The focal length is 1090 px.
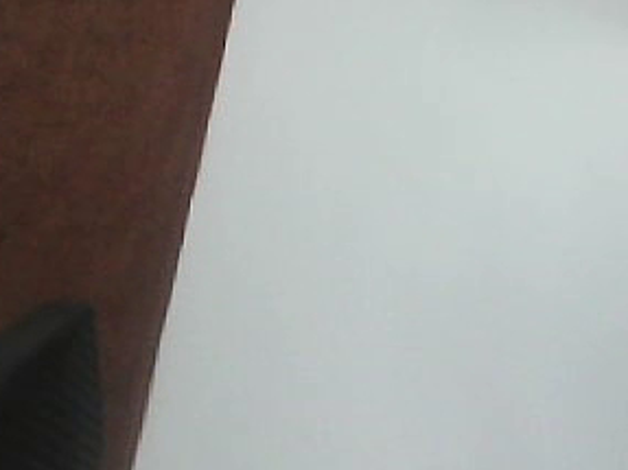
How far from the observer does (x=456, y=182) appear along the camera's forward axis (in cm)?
43.0

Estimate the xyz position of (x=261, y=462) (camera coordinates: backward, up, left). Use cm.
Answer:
(-37.3, -7.3, 1.6)

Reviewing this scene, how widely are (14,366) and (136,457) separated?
27.8 cm

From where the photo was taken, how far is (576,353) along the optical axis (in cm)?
39.3

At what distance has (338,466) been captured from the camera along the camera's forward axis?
373 mm

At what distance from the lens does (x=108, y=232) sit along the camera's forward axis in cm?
41.2

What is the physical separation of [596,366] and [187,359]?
0.470 feet

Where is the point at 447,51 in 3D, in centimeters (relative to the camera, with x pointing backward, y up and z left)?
(-46.5, 7.9, -5.7)

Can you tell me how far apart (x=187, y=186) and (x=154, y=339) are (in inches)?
2.48

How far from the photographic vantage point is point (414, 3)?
0.479 metres

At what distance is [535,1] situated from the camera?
482mm

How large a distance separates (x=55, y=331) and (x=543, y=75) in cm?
37.7

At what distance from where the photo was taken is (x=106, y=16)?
1.525 feet

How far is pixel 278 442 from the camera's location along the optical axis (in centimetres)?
37.6

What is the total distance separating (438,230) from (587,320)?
0.065 meters

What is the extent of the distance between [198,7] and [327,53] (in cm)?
5.9

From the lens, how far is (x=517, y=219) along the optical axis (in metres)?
0.421

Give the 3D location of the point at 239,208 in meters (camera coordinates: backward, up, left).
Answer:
(-0.422, 0.010, 0.028)
